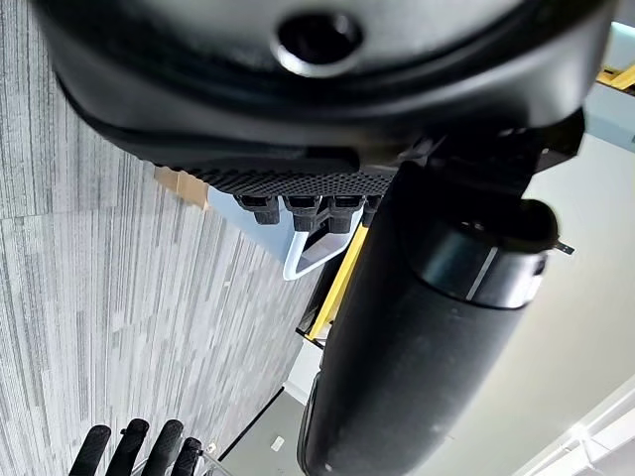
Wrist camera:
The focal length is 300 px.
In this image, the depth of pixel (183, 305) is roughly 46 inches.
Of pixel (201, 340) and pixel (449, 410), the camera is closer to pixel (449, 410).
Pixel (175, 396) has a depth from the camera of 58 inches.
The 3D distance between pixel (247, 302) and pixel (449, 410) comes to 66 inches.
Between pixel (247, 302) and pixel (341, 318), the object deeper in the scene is pixel (247, 302).
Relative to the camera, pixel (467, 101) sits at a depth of 2 inches.
